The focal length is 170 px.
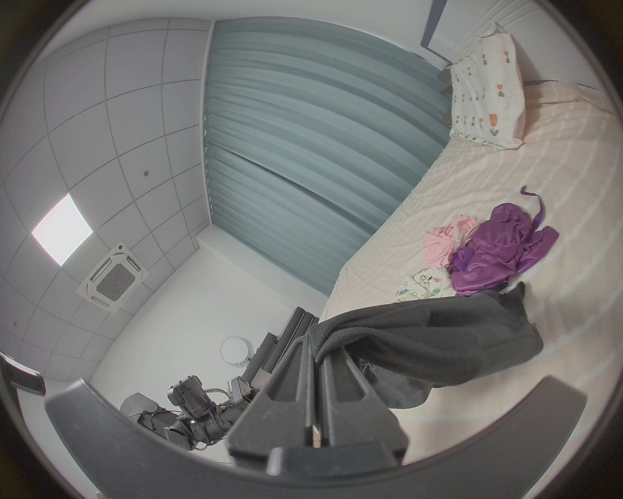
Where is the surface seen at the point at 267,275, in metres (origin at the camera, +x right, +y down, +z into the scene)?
(-0.783, 0.459, 2.987)

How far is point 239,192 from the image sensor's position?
2.29 m

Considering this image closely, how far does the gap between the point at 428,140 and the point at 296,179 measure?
133.6 centimetres

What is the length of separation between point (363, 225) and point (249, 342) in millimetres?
2567

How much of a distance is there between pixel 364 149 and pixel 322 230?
109.0 cm

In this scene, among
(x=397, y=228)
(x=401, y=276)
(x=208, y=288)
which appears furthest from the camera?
(x=208, y=288)

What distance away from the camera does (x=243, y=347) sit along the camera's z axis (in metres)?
2.46

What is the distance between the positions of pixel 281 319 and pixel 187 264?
86.89 inches

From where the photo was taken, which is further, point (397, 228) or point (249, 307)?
point (249, 307)

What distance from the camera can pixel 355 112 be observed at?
1112 millimetres

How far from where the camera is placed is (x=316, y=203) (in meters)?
1.89

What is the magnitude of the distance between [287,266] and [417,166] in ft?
8.24

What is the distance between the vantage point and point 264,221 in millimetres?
2484

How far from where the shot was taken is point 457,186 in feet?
1.77

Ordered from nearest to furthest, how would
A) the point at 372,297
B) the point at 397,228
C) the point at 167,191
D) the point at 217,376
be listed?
the point at 372,297, the point at 397,228, the point at 167,191, the point at 217,376

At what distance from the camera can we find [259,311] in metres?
2.90

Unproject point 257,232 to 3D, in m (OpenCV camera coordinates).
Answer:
(-0.893, -0.284, 2.744)

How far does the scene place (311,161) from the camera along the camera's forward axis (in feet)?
5.15

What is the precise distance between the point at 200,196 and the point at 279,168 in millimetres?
1714

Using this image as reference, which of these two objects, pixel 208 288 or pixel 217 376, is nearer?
pixel 217 376

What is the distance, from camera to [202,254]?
3.15 meters

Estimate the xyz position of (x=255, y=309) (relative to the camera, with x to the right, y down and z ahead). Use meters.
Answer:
(-1.011, 1.099, 2.903)

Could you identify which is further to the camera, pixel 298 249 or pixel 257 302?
pixel 257 302
